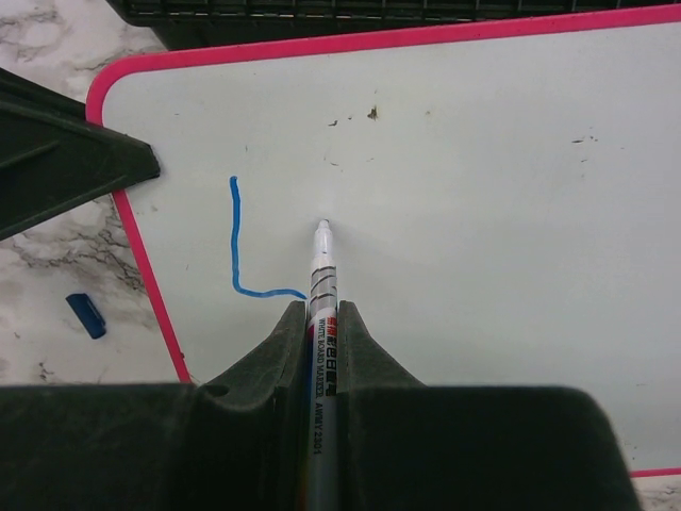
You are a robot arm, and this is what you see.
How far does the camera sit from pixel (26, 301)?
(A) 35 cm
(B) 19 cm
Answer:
(A)
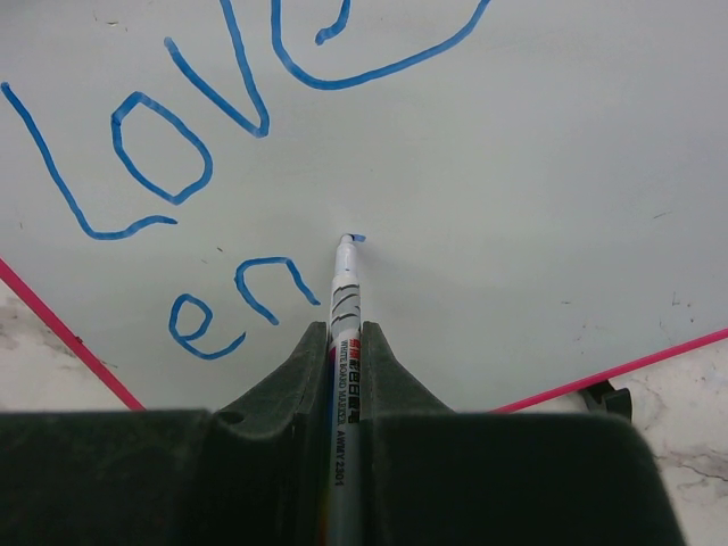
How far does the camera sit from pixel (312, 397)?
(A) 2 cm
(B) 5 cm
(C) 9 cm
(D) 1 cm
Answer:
(C)
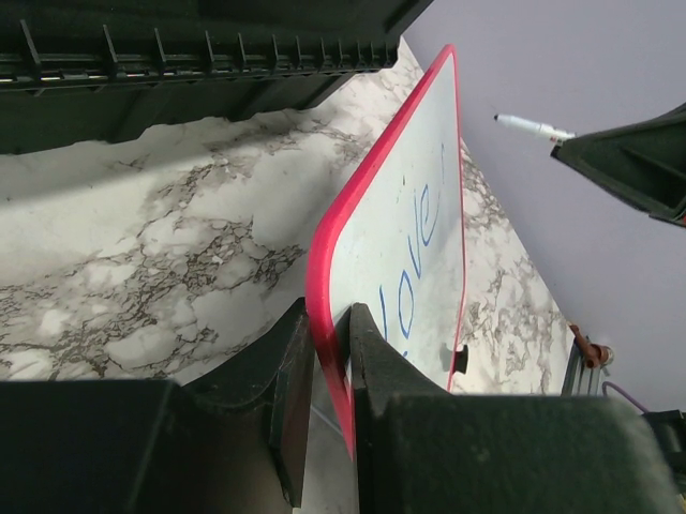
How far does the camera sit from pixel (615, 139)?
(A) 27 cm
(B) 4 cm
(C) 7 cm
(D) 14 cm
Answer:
(A)
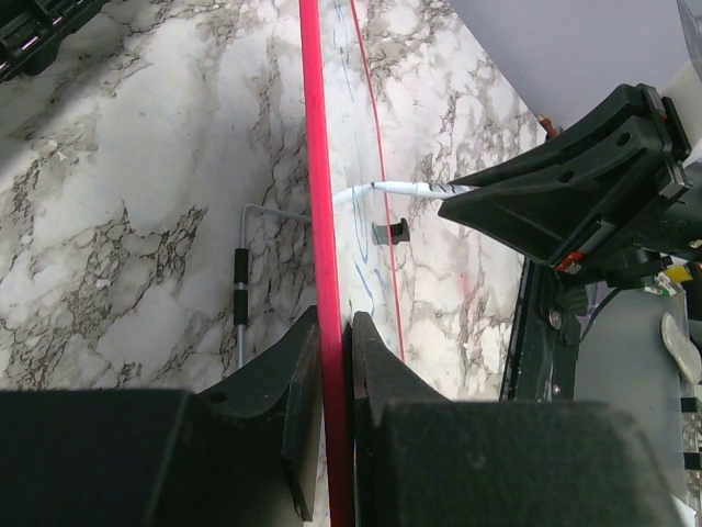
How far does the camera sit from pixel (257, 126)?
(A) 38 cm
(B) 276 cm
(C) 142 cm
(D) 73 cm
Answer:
(A)
